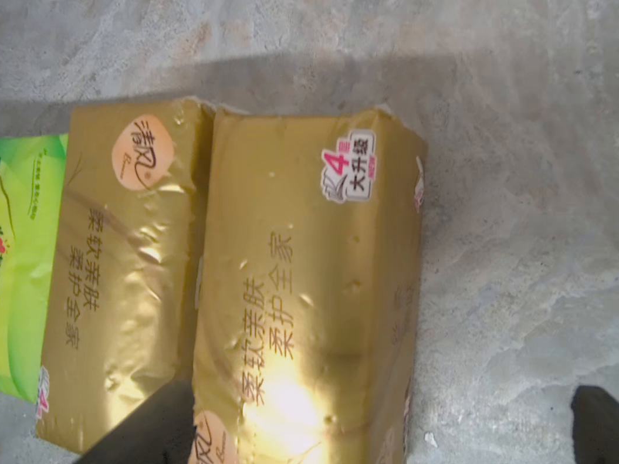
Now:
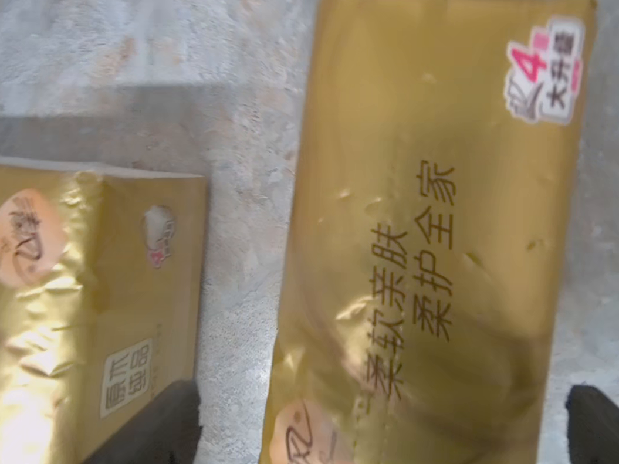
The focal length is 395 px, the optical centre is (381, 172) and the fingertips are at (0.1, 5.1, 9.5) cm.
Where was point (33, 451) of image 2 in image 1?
[146, 328]
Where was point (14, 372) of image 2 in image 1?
[134, 258]
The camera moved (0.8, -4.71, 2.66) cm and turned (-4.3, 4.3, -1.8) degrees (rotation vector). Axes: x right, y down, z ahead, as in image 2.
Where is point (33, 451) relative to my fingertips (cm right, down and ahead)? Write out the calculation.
Same point in image 1: (146, 328)
Lens distortion: small
Corrected for the turn = (146, 328) rotated by (4.3, -4.3, 1.8) degrees = (106, 293)
Shift in y = 293 - 451 = -158 px
Pixels from centre = 293 - 172 = 121 px
Depth = (focal length × move down - pixels from centre × move ahead) / shift = (395 × (-4.71) - 121 × 2.66) / (-158) = (-1860.45 - 321.86) / (-158) = -2182.31 / (-158) = 13.8 cm
Right of the camera ≈ -12.2 cm
Down from the camera ≈ 9.1 cm
From the fingertips = (right, down, depth) - fingertips = (-12.2, 9.1, 13.8) - (0.1, 5.1, 9.5) = (-12.3, 4.0, 4.3) cm
Between the fingers? no
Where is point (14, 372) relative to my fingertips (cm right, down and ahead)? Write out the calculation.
Same point in image 1: (134, 258)
Lens distortion: small
Corrected for the turn = (134, 258) rotated by (4.3, -4.3, 1.8) degrees = (92, 222)
Shift in y = 222 - 372 = -150 px
Pixels from centre = 222 - 172 = 50 px
Depth = (focal length × move down - pixels from centre × move ahead) / shift = (395 × (-4.71) - 50 × 2.66) / (-150) = (-1860.45 - 133) / (-150) = -1993.45 / (-150) = 13.3 cm
Right of the camera ≈ -12.4 cm
Down from the camera ≈ 6.3 cm
From the fingertips = (right, down, depth) - fingertips = (-12.4, 6.3, 13.3) - (0.1, 5.1, 9.5) = (-12.5, 1.2, 3.8) cm
Between the fingers? no
